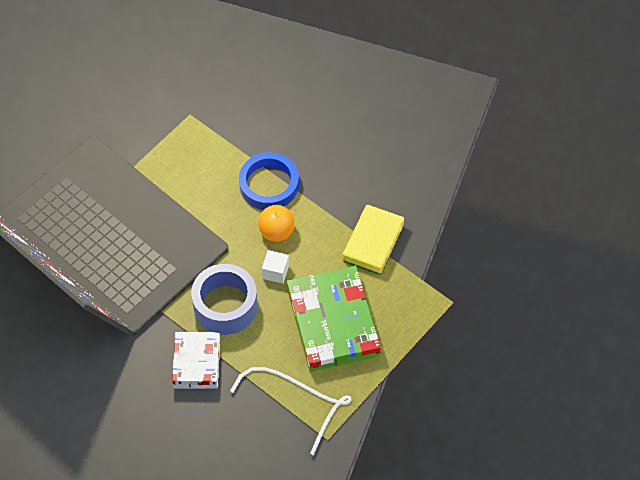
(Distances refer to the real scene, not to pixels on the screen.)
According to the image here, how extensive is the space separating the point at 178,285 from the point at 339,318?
270 millimetres

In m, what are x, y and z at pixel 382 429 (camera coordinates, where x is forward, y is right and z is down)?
(3.366, 0.127, 0.387)

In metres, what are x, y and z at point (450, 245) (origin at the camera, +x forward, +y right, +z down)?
(3.589, 0.284, 0.012)

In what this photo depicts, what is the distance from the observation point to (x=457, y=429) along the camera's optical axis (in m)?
3.365

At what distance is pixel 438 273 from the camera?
3553 millimetres

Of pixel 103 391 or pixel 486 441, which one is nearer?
pixel 103 391

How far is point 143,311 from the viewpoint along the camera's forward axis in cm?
264.5

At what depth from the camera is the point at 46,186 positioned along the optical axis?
2768mm

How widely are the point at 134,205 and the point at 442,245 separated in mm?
1021

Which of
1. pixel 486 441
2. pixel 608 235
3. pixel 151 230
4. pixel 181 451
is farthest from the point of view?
pixel 608 235

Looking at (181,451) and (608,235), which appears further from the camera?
(608,235)

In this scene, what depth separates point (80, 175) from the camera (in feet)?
9.118

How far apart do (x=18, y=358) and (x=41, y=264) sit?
0.215 metres

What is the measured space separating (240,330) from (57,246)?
0.339 metres

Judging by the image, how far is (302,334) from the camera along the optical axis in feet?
8.528

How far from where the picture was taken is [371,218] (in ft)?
8.901

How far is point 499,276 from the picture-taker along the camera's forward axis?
3548mm
